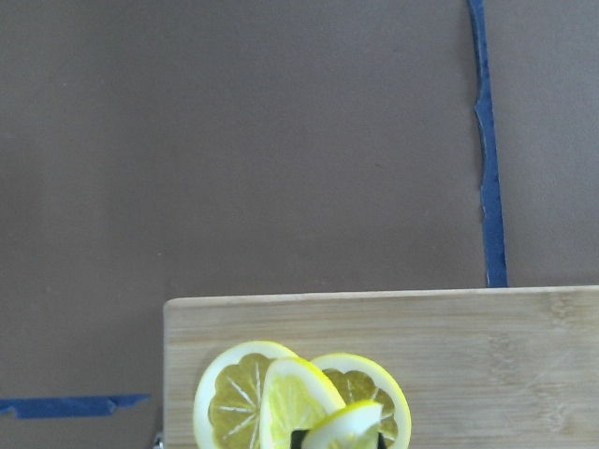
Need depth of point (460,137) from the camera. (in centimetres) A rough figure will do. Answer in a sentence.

Seen from the camera, point (460,137) lies at a depth of 23 centimetres.

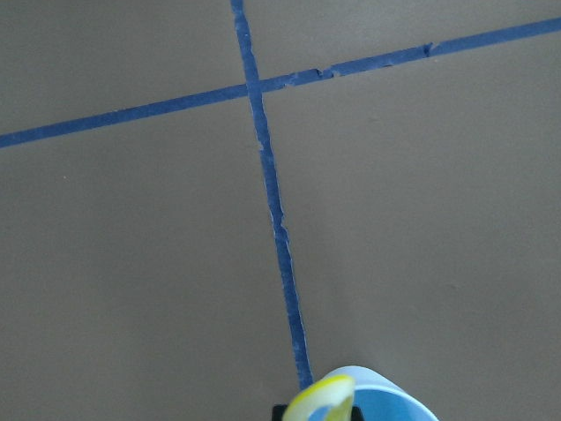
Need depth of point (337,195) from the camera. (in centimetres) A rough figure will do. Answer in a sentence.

Seen from the camera, point (337,195) lies at a depth of 29 centimetres.

